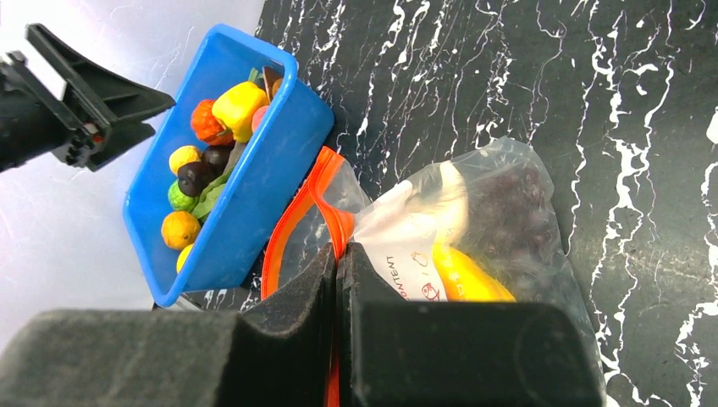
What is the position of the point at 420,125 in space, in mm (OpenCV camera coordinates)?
(77, -103, 465)

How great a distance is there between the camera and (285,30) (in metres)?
0.72

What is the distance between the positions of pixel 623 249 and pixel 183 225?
0.60m

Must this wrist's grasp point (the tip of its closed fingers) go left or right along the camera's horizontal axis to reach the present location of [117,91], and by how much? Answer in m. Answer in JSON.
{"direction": "left", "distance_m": 0.221}

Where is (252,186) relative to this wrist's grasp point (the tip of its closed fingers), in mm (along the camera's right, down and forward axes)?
(-137, -46, 350)

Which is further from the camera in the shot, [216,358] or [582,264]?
[582,264]

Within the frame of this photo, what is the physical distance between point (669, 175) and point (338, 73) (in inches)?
17.79

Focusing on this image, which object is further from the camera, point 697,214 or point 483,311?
point 697,214

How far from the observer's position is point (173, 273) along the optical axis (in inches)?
22.46

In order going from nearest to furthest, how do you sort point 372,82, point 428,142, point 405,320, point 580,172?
point 405,320 < point 580,172 < point 428,142 < point 372,82

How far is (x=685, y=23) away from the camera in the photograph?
1.042 feet

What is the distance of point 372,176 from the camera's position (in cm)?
49.3

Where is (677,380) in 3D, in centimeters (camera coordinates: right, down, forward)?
(23.4, 12.7, 26.7)

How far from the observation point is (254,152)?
46.4 cm

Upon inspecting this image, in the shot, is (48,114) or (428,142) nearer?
(48,114)

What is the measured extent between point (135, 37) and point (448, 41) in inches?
22.24

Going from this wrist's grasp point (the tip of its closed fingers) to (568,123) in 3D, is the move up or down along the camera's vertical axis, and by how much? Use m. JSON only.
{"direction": "up", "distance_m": 0.099}

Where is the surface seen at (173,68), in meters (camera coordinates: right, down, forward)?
(-0.367, -0.273, 0.718)

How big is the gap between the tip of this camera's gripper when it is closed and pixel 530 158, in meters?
0.29

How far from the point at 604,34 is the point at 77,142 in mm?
514

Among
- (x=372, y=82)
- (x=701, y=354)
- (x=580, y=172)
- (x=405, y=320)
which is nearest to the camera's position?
(x=405, y=320)

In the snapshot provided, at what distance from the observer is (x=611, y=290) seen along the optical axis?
0.30 m

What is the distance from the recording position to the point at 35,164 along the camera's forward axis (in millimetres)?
592

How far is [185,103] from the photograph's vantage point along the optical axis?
2.151ft

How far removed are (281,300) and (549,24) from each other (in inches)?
17.25

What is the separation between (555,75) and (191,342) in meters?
0.43

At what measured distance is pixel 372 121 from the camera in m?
0.52
